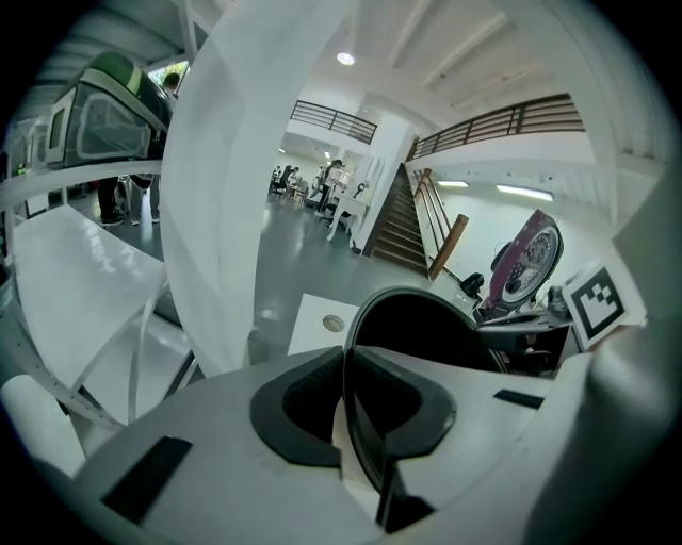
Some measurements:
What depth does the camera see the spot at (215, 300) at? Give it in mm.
395mm

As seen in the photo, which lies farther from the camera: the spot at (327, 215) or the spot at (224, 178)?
the spot at (327, 215)

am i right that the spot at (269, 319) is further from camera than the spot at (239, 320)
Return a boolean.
true

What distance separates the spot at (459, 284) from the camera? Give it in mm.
3119mm

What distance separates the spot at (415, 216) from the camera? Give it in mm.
3567mm

